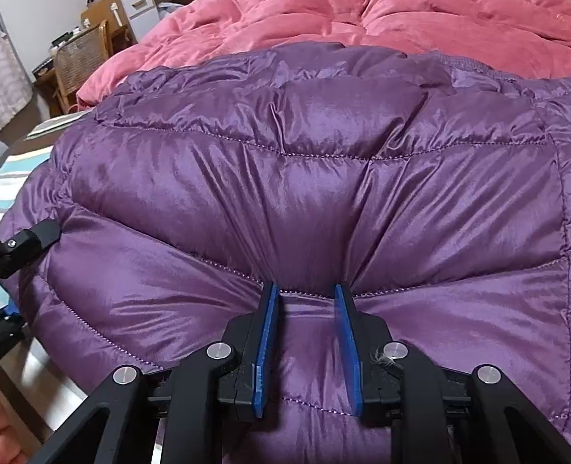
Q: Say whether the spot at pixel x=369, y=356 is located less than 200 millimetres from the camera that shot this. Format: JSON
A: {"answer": true}
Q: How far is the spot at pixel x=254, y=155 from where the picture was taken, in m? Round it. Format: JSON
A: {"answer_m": 0.14}
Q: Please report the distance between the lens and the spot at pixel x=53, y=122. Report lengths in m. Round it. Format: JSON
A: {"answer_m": 0.52}
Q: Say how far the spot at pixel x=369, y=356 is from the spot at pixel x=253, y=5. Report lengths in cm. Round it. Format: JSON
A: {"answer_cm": 80}
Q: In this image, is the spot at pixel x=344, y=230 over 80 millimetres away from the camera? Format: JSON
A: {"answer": true}
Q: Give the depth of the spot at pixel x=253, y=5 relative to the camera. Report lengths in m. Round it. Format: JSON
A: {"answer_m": 0.61}
